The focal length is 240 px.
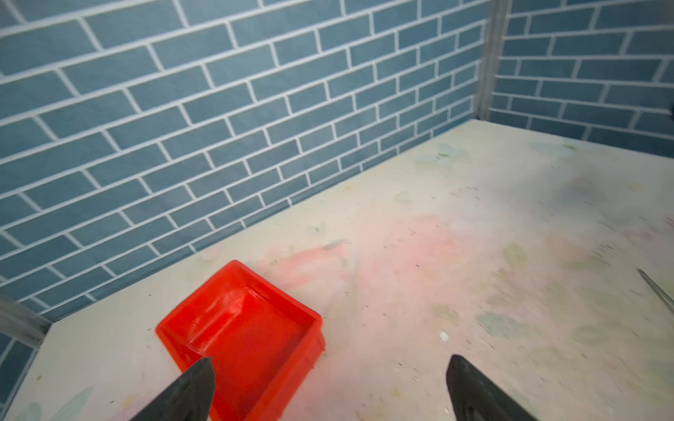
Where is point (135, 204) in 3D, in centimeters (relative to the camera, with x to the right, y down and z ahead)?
(-36.4, -3.6, 44.2)

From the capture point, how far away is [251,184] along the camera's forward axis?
1.726ft

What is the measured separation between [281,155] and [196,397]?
49.3 cm

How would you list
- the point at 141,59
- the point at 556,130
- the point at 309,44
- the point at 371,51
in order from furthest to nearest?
1. the point at 556,130
2. the point at 371,51
3. the point at 309,44
4. the point at 141,59

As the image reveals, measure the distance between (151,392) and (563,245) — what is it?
599 millimetres

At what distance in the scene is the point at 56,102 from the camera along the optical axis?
1.093ft

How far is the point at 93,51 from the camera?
1.073ft

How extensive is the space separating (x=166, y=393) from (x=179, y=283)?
17.61 inches

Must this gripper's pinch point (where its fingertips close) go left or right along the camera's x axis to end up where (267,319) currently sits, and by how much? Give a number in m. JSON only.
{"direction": "left", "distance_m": 0.091}

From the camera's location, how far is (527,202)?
41.3cm

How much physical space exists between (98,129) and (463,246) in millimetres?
597

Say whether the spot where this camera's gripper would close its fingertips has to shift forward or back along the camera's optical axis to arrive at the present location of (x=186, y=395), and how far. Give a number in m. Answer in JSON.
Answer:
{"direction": "back", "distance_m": 0.020}

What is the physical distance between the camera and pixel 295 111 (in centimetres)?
49.6

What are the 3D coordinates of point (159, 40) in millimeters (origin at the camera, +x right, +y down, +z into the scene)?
(-255, -259, 354)

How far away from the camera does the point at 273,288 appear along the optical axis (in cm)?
31.4

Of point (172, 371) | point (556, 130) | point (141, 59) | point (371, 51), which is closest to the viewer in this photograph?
point (172, 371)

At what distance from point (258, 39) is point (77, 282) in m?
0.556

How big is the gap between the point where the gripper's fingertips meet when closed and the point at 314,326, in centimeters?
17.8

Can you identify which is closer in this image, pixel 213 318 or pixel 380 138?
pixel 213 318

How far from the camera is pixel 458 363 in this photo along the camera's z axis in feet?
0.273

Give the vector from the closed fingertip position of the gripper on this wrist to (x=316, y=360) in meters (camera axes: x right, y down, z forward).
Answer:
(-0.016, 0.105, 0.196)

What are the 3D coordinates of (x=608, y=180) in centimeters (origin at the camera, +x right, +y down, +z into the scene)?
(48.9, -7.3, 41.2)

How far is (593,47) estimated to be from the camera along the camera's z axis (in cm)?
47.3

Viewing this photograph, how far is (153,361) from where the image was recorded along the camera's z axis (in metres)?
0.343

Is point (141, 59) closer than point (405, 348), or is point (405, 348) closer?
point (405, 348)

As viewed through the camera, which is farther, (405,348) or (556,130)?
(556,130)

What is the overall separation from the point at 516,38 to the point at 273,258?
741 millimetres
